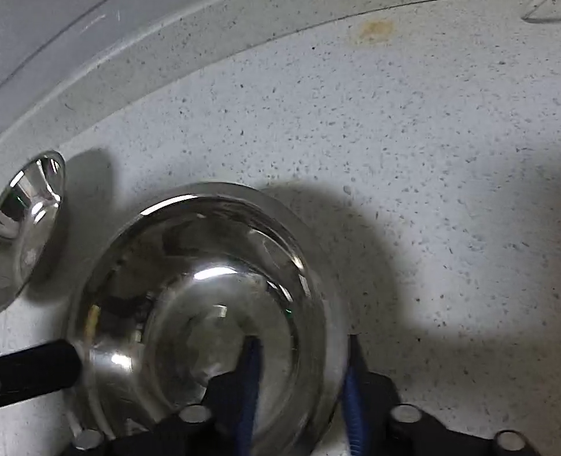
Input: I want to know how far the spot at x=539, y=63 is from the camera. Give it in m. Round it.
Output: 0.17 m.
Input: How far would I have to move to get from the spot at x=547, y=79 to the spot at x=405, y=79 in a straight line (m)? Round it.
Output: 0.09 m.
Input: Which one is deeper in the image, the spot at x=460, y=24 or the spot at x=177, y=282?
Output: The spot at x=460, y=24.
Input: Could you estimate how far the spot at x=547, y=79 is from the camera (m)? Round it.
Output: 0.16 m.
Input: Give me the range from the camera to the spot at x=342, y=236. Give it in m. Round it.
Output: 0.16 m.
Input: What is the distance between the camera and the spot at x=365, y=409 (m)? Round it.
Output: 0.08 m.
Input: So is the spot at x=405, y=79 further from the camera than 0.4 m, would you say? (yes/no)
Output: No.
